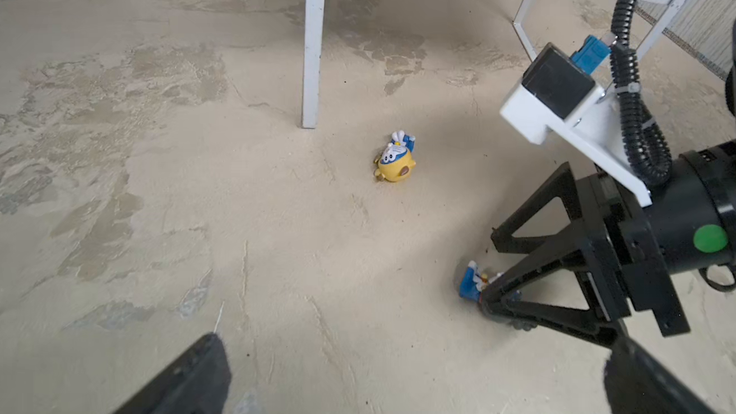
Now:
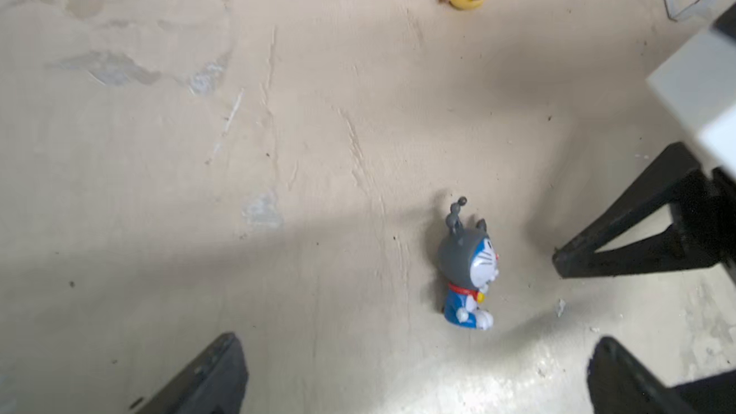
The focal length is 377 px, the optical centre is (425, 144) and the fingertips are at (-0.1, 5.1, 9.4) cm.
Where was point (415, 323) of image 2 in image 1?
out of view
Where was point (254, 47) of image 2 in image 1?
[230, 263]
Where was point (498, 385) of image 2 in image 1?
out of view
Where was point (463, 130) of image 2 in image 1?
[413, 283]
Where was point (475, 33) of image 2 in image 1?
[410, 197]
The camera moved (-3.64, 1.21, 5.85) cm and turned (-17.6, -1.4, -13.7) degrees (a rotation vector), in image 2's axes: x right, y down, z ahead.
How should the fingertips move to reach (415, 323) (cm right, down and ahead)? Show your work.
Same point in image 1: out of view, so can't triangulate
Estimated depth: about 18.6 cm
Right of the camera: about -0.5 cm
Down from the camera: about 8.3 cm
From the fingertips = (right, down, depth) - fingertips = (-0.5, 8.3, 18.6) - (-0.1, 5.1, 9.4) = (-0.4, 3.2, 9.2) cm
Would the fingertips close on that exact spot? no
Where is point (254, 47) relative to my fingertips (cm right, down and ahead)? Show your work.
Same point in image 1: (230, 263)
Lens distortion: small, but non-square pixels can throw off triangulation
Estimated depth: about 20.2 cm
Right of the camera: about -9.2 cm
Down from the camera: about -4.8 cm
From the fingertips = (right, down, depth) - fingertips = (-9.2, -4.8, 20.2) - (-0.1, 5.1, 9.4) = (-9.1, -9.9, 10.8) cm
Would the fingertips close on that exact spot? no
